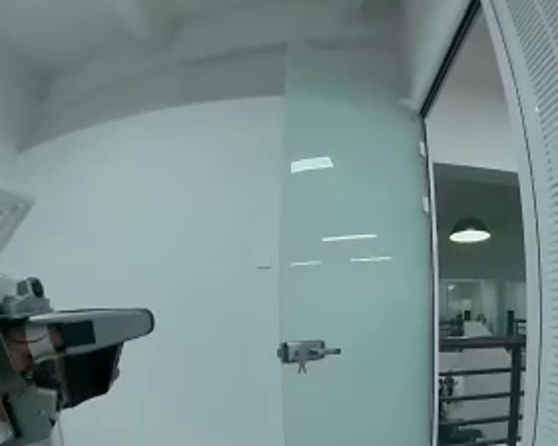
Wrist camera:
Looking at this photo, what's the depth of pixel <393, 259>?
about 1.34 m

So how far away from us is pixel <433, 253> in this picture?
about 1.48 m

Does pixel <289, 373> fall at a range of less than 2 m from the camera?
yes

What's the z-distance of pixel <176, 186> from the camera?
about 1.93 m

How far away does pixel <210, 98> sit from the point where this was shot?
about 2.15 m

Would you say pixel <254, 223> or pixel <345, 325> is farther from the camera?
pixel <254, 223>

